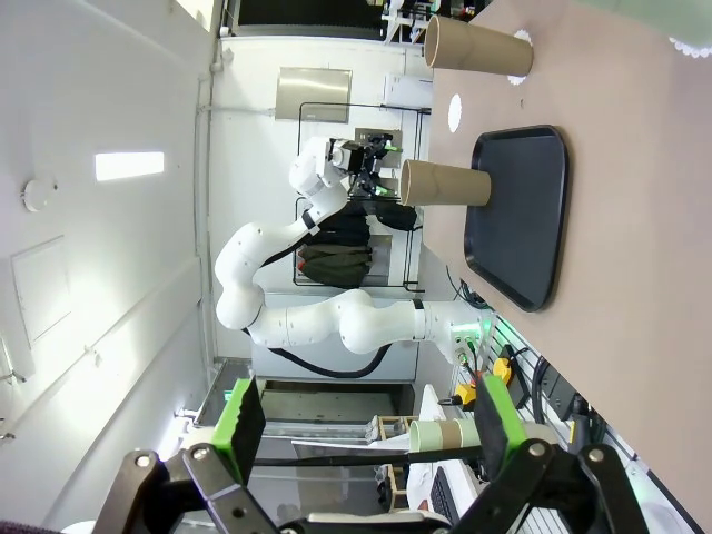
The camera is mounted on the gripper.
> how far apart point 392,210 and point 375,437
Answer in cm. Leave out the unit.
228
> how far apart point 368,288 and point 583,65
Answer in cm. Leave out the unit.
421
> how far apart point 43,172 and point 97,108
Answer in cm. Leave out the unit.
67
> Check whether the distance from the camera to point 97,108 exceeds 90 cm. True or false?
True
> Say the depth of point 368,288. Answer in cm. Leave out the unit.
458
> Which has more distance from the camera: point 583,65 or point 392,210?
point 392,210
